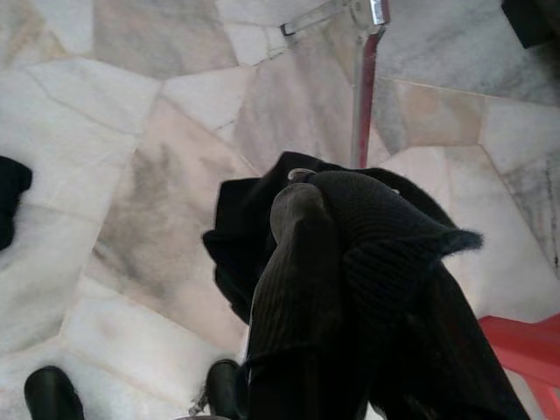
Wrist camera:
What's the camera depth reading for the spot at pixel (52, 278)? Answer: 638 mm
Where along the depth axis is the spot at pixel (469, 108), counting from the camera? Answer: 794 mm
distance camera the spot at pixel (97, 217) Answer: 667 mm
